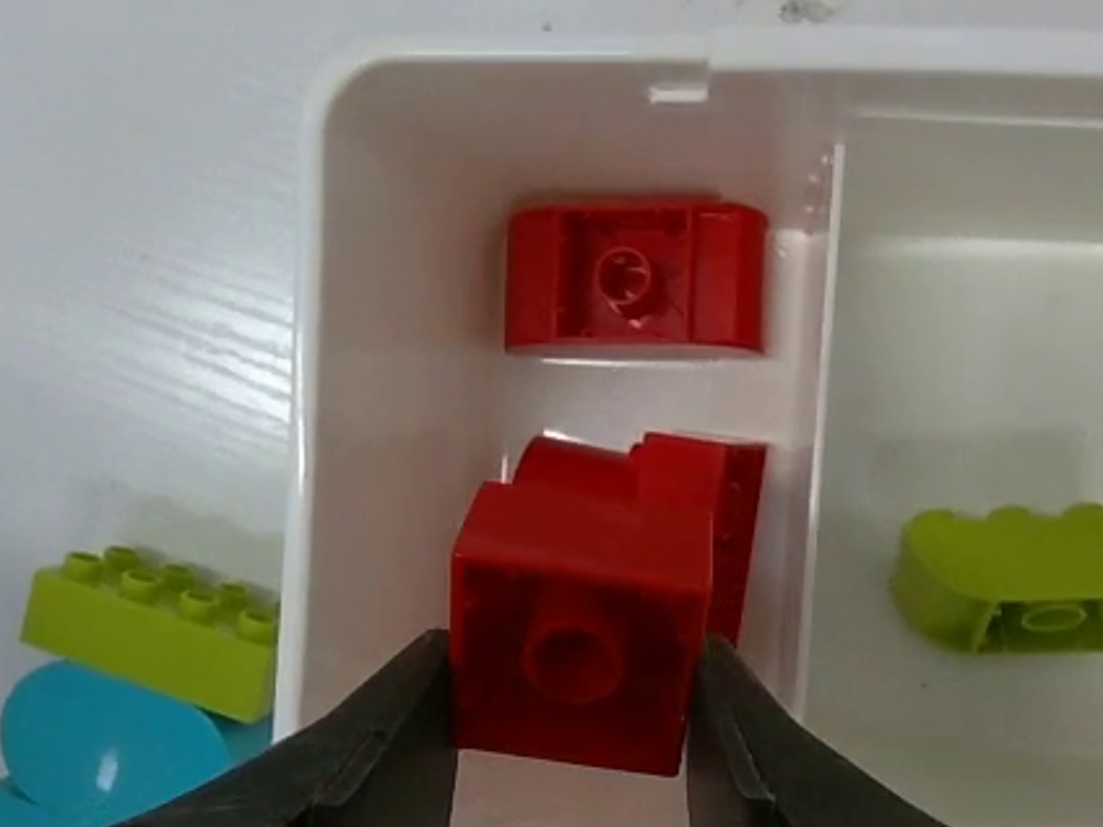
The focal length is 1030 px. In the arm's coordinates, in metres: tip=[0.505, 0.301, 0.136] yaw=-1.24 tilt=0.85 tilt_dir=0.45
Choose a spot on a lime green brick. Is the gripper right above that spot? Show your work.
Lime green brick: pixel (162, 628)
Where the gripper would land: (570, 654)
Offset right in the image: about -0.113 m
Offset up in the image: about -0.010 m, ignoring height (the point only appears above the landing spot because of the viewpoint)
Image right, in the arm's axes = (cos(yaw), sin(yaw)) = (cos(-1.24), sin(-1.24)) = (0.325, -0.946)
Image up, in the arm's axes = (-sin(yaw), cos(yaw)) = (0.946, 0.325)
Move = offset right * image right + offset up * image up = -0.113 * (0.325, -0.946) + (-0.010) * (0.946, 0.325) = (-0.046, 0.104) m
Goal = tip + move = (0.505, 0.301) + (-0.046, 0.104) = (0.459, 0.405) m
Length of the move = sqrt((-0.046)^2 + 0.104^2) = 0.114 m
Lined up (within 0.02 m)? 0.114 >= 0.02, so no
